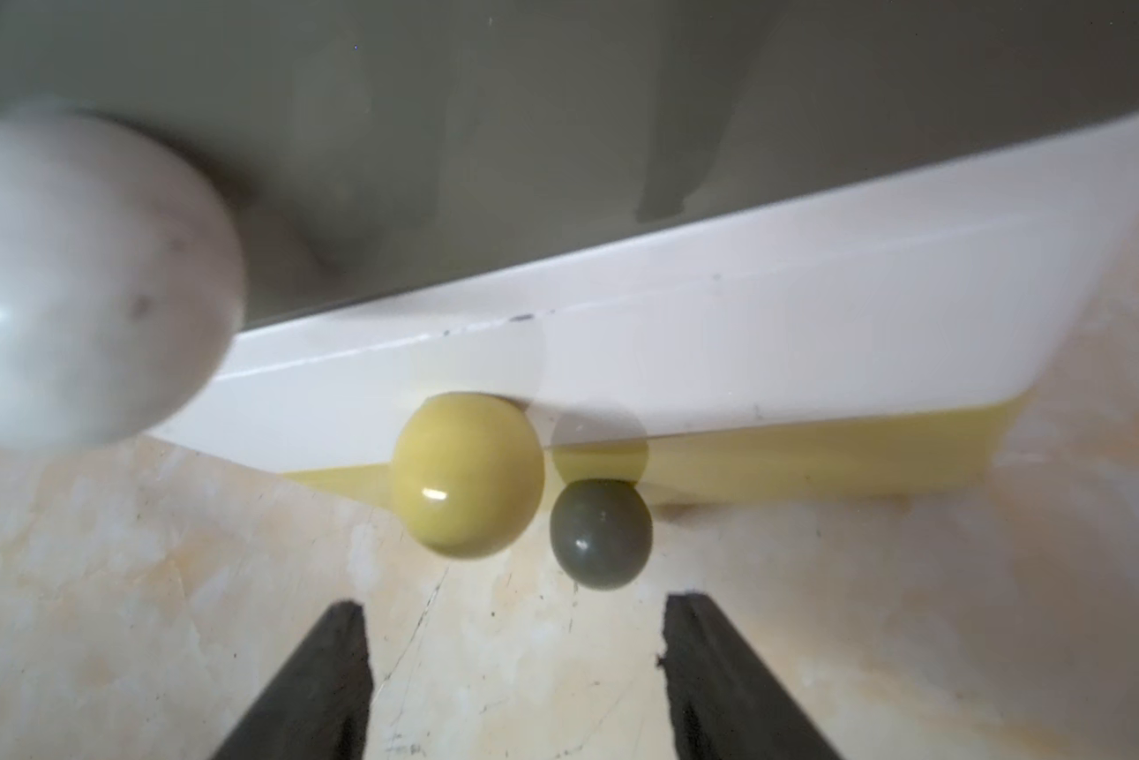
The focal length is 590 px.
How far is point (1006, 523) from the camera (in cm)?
15.4
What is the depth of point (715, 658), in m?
0.083
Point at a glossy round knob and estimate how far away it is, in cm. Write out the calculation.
Pixel: (49, 274)
Endpoints: (47, 115), (47, 447)
Apparent span = 447 - 115 = 332 px
True span ~ 2.6 cm
Distance = focal length * true span / apparent span = 590 * 2.6 / 332 = 4.6 cm
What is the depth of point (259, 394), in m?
0.115
